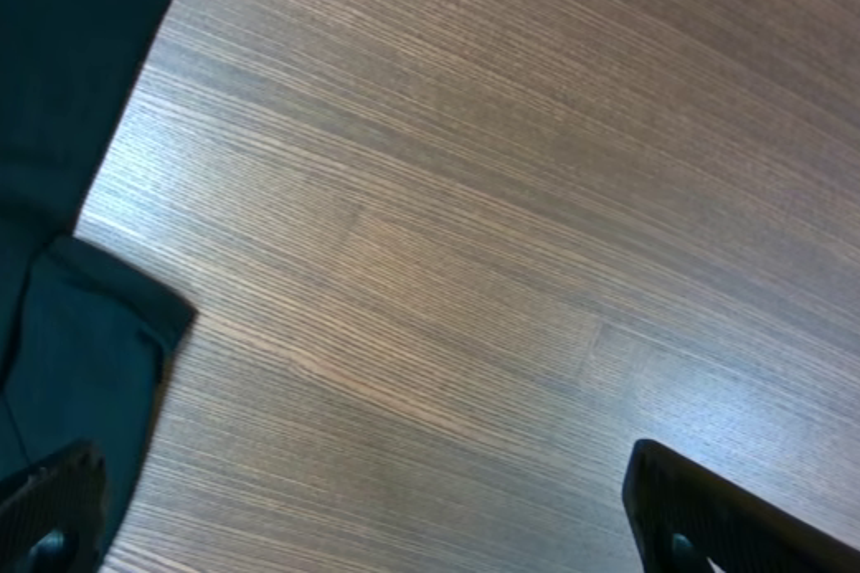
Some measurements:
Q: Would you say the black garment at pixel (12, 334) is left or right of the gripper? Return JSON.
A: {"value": "left"}
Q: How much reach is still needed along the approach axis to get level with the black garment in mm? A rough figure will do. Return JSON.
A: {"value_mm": 153}
